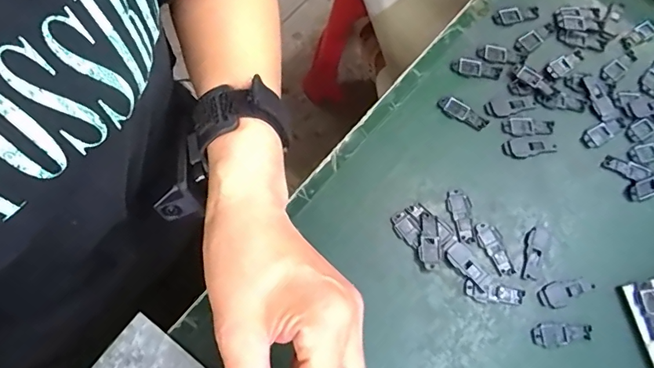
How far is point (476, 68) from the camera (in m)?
0.36
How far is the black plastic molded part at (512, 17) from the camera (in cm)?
38.8
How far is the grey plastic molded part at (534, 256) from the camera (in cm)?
32.1
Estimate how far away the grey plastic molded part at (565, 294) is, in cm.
31.3
